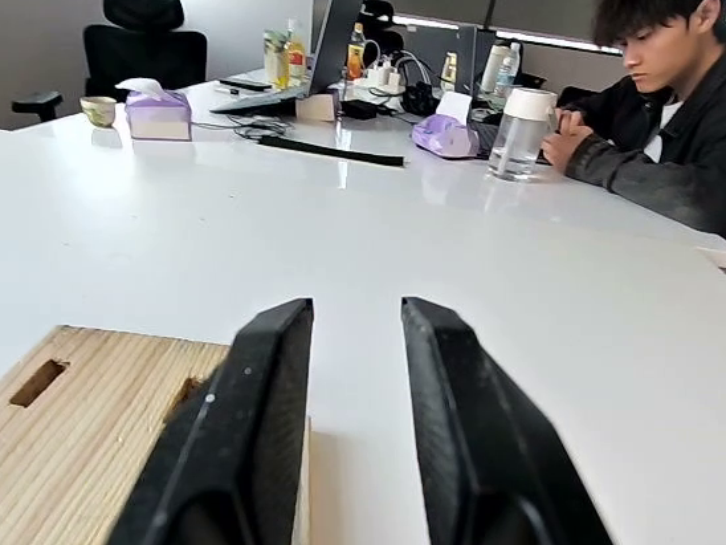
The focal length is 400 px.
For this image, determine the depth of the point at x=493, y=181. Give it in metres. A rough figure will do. 0.72 metres
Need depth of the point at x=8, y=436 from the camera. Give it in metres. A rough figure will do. 0.15 metres
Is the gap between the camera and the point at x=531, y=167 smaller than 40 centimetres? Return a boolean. false
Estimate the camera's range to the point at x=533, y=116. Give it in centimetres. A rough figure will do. 70 centimetres
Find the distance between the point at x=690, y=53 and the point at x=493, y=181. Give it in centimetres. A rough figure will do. 43 centimetres
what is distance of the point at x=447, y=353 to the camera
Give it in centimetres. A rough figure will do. 7 centimetres
